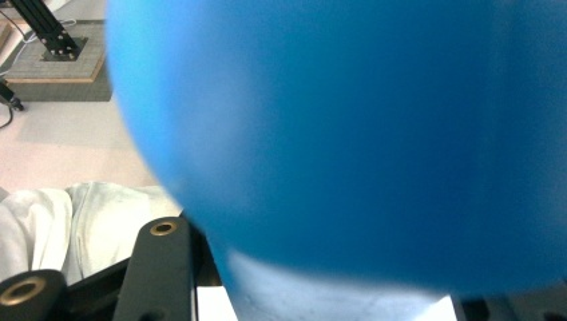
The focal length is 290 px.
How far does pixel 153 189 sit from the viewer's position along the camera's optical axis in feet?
1.589

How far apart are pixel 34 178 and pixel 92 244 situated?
2.950 feet

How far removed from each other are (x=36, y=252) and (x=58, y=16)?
5.634ft

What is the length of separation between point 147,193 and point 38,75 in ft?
4.213

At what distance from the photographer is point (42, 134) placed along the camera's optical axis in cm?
115.2

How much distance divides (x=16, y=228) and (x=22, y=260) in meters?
0.042

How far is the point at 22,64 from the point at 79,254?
1.433 metres

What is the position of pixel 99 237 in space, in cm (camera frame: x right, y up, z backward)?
(-26.0, -11.0, -41.0)

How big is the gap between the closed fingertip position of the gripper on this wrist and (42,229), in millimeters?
432

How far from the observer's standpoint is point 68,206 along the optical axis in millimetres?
420

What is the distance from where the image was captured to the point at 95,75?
131.3cm

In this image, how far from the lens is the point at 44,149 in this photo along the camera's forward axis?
1.113m

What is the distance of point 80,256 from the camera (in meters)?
0.399

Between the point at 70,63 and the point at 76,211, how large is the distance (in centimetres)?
125.6

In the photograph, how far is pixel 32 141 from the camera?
113.4 cm

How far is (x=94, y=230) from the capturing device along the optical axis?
0.412m

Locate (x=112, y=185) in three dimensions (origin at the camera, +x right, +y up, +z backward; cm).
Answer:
(-29.7, -4.4, -50.6)

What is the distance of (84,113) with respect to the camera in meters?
1.211

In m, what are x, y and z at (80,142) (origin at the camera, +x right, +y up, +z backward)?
(-0.791, 0.069, -1.129)
